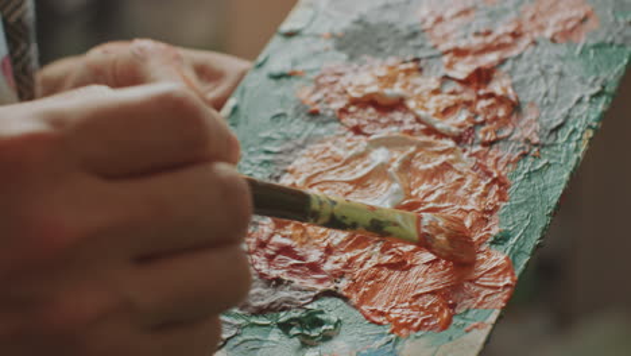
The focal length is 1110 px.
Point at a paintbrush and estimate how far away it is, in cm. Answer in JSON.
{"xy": [364, 220], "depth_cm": 31.8}
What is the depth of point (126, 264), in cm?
25.4
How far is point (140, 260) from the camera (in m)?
0.26
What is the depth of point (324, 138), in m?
0.37
